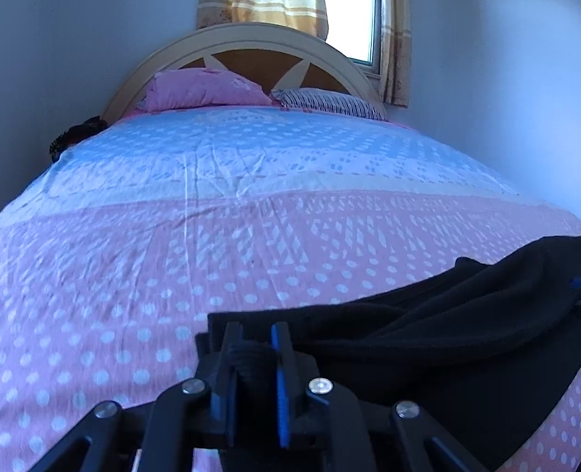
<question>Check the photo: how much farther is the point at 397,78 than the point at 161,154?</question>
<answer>around 1335mm</answer>
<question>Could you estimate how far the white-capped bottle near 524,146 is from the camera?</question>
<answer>white-capped bottle not visible</answer>
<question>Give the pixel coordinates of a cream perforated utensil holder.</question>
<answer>not visible</answer>
